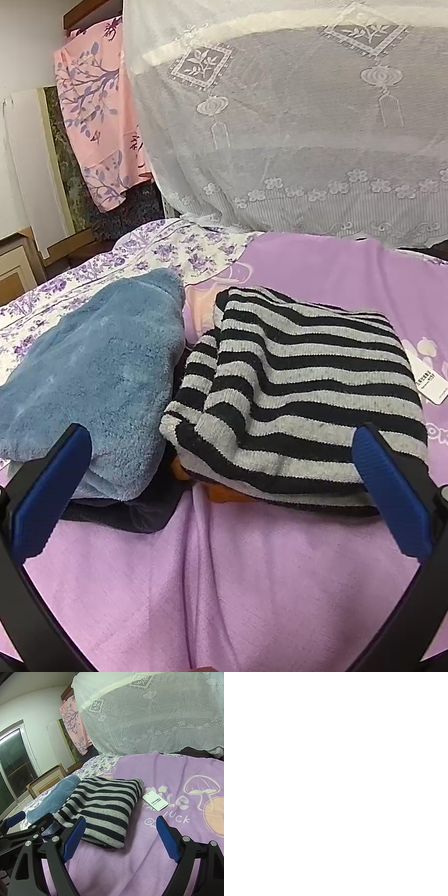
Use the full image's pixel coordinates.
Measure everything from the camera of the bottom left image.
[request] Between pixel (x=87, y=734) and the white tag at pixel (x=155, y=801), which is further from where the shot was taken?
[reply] pixel (x=87, y=734)
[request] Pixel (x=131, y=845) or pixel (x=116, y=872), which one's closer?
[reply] pixel (x=116, y=872)
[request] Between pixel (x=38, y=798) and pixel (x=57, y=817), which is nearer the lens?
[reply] pixel (x=57, y=817)
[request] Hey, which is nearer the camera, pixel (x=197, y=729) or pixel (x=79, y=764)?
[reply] pixel (x=197, y=729)
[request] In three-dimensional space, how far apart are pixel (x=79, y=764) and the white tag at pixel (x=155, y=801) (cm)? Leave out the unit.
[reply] 161.0
